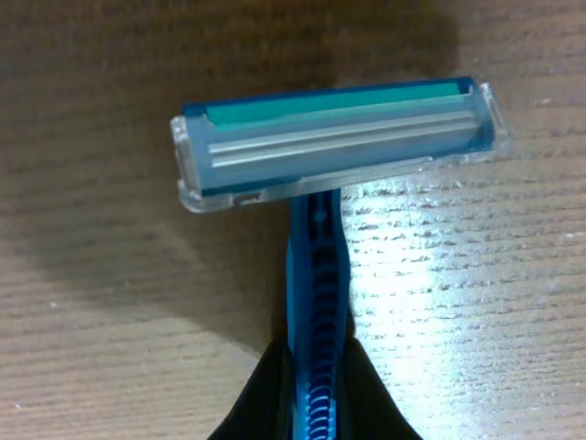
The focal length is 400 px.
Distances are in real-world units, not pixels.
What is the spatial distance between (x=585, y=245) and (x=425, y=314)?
0.036m

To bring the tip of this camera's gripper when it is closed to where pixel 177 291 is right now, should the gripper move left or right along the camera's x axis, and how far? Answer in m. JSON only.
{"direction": "left", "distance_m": 0.025}

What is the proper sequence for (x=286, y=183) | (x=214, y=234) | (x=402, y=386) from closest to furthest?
(x=286, y=183) → (x=214, y=234) → (x=402, y=386)

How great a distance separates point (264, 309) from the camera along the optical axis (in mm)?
85

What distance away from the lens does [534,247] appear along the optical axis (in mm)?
79

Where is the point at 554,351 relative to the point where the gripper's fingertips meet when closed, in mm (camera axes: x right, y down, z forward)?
(65, 0, 4)

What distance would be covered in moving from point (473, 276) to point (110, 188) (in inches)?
2.85

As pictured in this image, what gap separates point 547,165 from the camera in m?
0.068

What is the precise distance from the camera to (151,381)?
3.80 inches

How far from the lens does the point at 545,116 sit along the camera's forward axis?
0.207 feet

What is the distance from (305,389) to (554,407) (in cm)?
8.4

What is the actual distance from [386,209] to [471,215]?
1.7 cm

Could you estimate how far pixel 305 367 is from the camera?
8.1cm

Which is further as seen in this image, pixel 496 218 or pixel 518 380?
pixel 518 380

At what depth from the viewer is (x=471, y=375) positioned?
0.337ft

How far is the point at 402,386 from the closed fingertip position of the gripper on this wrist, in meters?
0.030

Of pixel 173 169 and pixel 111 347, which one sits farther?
pixel 111 347

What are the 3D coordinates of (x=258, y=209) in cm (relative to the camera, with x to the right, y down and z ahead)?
(-0.6, -0.2, 7.1)

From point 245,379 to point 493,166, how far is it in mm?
74

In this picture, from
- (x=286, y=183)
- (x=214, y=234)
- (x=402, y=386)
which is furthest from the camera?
(x=402, y=386)

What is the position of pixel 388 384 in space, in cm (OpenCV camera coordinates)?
(2.5, 4.3, 10.3)

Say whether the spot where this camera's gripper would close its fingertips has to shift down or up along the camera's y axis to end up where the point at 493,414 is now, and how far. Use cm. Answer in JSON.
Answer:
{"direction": "down", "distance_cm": 2.4}

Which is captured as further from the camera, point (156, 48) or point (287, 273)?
point (287, 273)

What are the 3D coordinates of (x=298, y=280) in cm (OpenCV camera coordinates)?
(0.1, 1.1, 7.1)

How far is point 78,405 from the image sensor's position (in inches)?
3.95

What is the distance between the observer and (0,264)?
74 millimetres

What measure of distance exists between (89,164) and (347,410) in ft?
0.188
